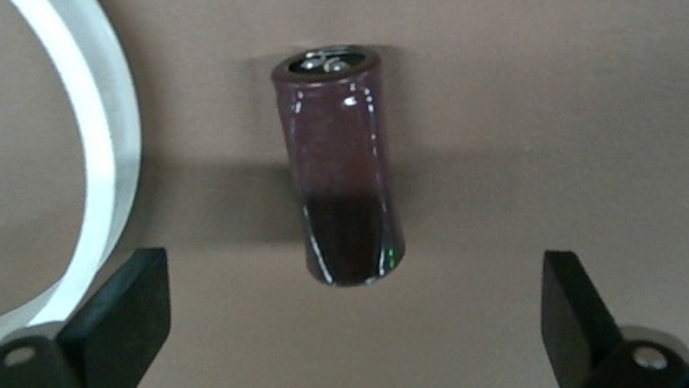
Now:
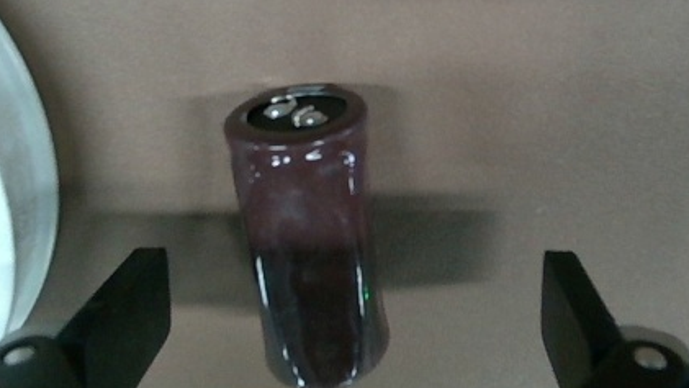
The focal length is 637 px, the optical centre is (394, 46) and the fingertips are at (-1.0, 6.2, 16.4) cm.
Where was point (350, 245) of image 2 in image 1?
[371, 163]
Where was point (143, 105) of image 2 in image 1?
[205, 66]
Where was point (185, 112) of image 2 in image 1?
[239, 71]
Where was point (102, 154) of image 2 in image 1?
[174, 109]
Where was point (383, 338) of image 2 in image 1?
[399, 245]
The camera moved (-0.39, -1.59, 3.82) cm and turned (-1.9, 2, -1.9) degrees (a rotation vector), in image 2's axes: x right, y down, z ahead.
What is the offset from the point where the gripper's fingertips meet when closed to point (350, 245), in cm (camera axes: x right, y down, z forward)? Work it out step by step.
Match in image 1: (371, 163)
Lens distortion: small
Without the rotation = (371, 163) rotated by (1.9, -2, 1.9) degrees = (345, 140)
Parallax in y = 140 - 245 = -105 px
Pixels from centre = 140 - 46 = 94 px
Depth = (focal length * move down - pixels from centre * move ahead) / parallax = (637 * (-1.59) - 94 * 3.82) / (-105) = (-1012.83 - 359.08) / (-105) = -1371.91 / (-105) = 13.1 cm
Right of the camera = (x - centre x) * depth / focal length = (350 - 394) * 13.1 / 637 = -0.9 cm
Down from the camera = (y - centre y) * depth / focal length = (245 - 46) * 13.1 / 637 = 4.1 cm
Offset = (right, down, depth) - fingertips = (-0.9, 4.1, 13.1) - (-1.0, 6.2, 16.4) = (0.1, -2.1, -3.3) cm
Is that point where the fingertips would close? no
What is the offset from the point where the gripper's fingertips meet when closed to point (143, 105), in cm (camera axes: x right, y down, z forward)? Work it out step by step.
Match in image 1: (205, 66)
Lens distortion: small
Without the rotation = (205, 66) rotated by (1.9, -2, 1.9) degrees = (180, 38)
Parallax in y = 38 - 105 = -67 px
Pixels from centre = 38 - 46 = -8 px
Depth = (focal length * move down - pixels from centre * move ahead) / parallax = (637 * (-1.59) - (-8) * 3.82) / (-67) = (-1012.83 - (-30.56)) / (-67) = -982.27 / (-67) = 14.7 cm
Right of the camera = (x - centre x) * depth / focal length = (143 - 394) * 14.7 / 637 = -5.8 cm
Down from the camera = (y - centre y) * depth / focal length = (105 - 46) * 14.7 / 637 = 1.4 cm
Offset = (right, down, depth) - fingertips = (-5.8, 1.4, 14.7) - (-1.0, 6.2, 16.4) = (-4.8, -4.8, -1.7) cm
Is that point where the fingertips would close? no
